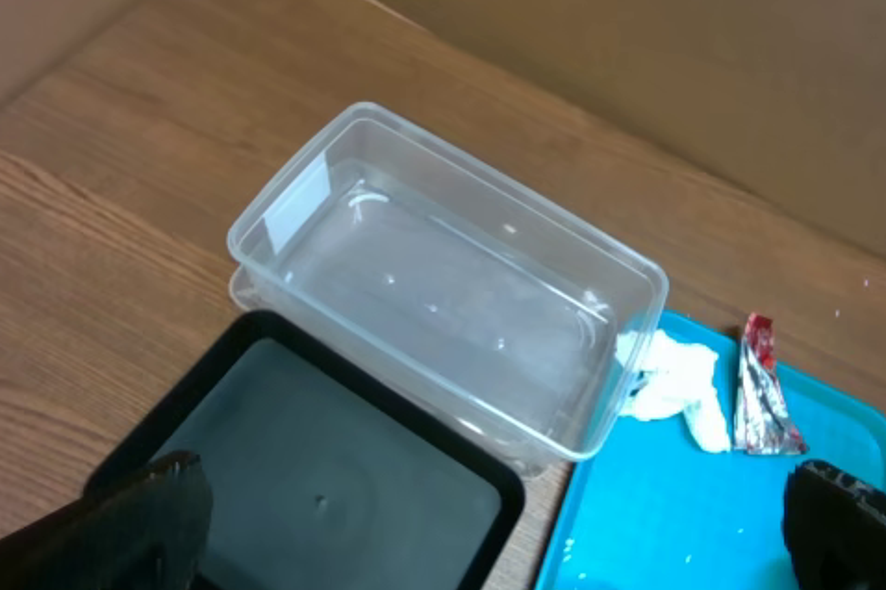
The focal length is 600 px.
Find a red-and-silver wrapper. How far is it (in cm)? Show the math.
Position in the image: (768, 435)
Opposite edges: (771, 320), (771, 453)
Apparent size = 453 - 320 = 133 px
Real size ≈ 12.4 cm
Distance = focal length * real size / apparent size = 600 * 12.4 / 133 = 55.9 cm
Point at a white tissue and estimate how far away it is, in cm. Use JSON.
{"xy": [677, 364], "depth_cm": 55.7}
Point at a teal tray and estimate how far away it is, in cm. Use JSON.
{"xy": [670, 522], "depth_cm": 51.3}
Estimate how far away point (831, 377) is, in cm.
62.3
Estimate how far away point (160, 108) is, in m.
0.59
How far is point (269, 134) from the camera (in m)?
0.61
